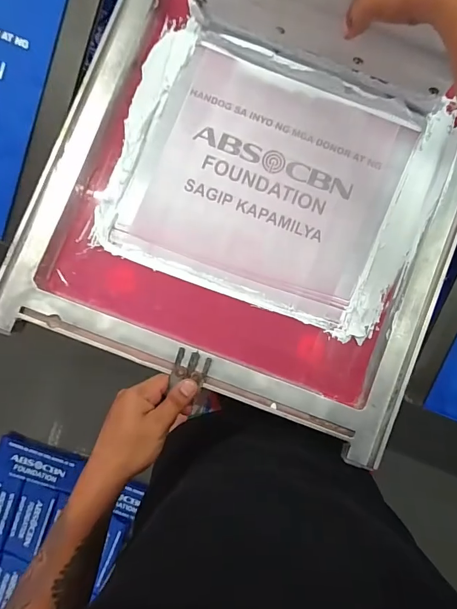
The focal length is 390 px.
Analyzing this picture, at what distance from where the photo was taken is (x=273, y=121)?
1.590ft

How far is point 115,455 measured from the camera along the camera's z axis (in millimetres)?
398

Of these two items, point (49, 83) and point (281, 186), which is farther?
point (49, 83)

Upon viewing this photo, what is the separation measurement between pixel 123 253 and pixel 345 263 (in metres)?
0.272

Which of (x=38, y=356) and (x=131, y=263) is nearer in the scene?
(x=131, y=263)

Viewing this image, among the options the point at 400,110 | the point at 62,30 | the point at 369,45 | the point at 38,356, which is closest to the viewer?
the point at 369,45

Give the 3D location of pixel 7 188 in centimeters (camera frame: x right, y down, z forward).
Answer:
(-31.6, -16.8, 61.1)

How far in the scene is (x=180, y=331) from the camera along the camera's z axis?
0.490m

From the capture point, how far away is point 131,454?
397 mm

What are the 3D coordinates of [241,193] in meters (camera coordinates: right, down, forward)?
(0.019, -0.137, 0.485)

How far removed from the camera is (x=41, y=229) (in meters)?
0.476

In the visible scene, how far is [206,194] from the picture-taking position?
1.601 ft

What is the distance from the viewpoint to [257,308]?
47.3cm

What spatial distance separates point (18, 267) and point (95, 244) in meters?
0.085

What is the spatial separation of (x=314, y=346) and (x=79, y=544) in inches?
12.34

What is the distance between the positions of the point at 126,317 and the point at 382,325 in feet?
1.030

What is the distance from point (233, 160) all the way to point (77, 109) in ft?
0.617

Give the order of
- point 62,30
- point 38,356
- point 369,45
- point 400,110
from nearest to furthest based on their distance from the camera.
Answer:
point 369,45, point 400,110, point 62,30, point 38,356

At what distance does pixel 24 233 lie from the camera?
478 millimetres

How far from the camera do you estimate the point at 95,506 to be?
38.6 centimetres

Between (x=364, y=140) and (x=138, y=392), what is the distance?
1.326 feet

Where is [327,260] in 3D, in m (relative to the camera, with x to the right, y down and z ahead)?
(0.126, -0.055, 0.472)
